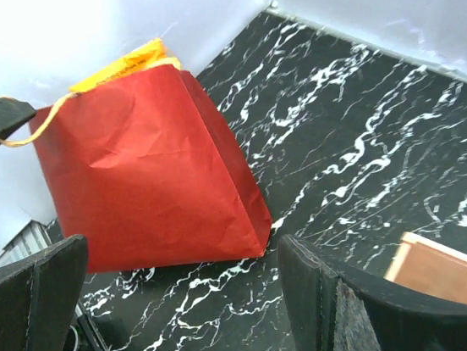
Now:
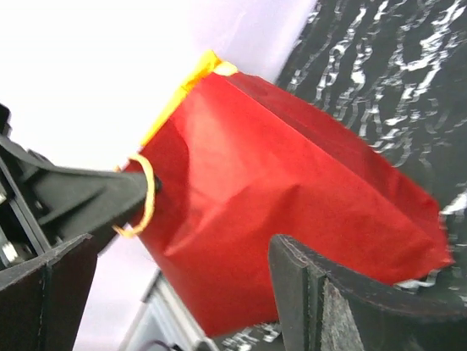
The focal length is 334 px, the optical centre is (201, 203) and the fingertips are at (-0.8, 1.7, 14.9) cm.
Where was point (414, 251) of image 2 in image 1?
[244, 243]
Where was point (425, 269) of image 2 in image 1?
[246, 258]
